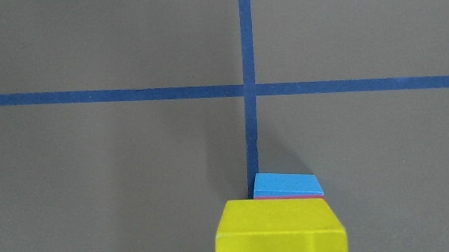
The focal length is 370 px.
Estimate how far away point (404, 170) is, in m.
0.310
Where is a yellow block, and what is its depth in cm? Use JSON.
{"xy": [283, 238], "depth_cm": 14.4}
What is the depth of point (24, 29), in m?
0.318
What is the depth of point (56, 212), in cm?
32.1
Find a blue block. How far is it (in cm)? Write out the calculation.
Location: (288, 184)
Edges: (254, 185), (320, 185)
Size in the image = 320 - 254 = 66 px
Real size ≈ 5.1 cm
Depth = focal length × real size / size in the image = 370 × 5.1 / 66 = 28.6 cm
